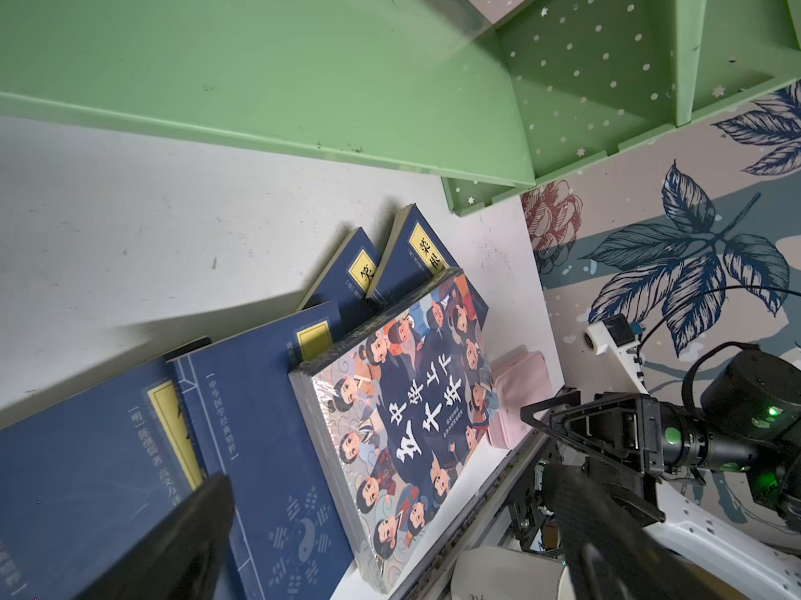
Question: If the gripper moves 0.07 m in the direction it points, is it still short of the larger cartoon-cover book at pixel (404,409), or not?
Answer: Yes.

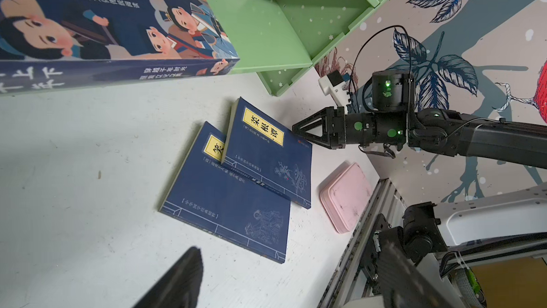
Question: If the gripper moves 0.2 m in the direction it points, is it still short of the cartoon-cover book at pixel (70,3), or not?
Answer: No.

